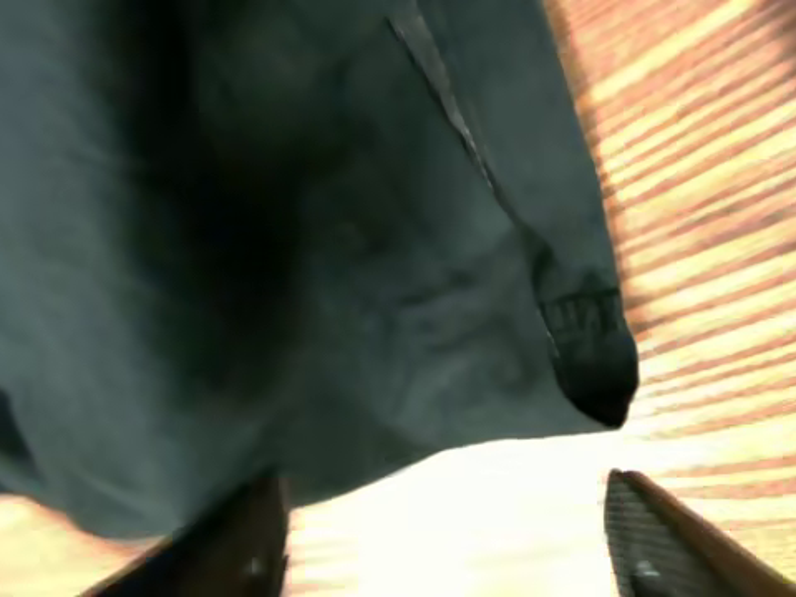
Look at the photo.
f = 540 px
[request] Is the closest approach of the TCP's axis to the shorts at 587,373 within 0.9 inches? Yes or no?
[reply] No.
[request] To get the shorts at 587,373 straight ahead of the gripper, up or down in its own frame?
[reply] down
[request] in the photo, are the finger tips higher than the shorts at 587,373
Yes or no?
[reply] No.
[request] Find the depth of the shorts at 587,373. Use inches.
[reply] 6.6
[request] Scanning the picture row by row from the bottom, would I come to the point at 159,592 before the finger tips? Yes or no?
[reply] Yes.
